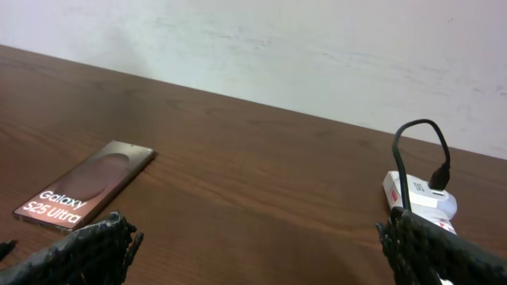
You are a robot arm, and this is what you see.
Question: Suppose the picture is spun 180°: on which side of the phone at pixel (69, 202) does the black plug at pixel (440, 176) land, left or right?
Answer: Left.

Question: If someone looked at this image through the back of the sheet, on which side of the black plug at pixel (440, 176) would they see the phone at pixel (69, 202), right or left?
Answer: Right.

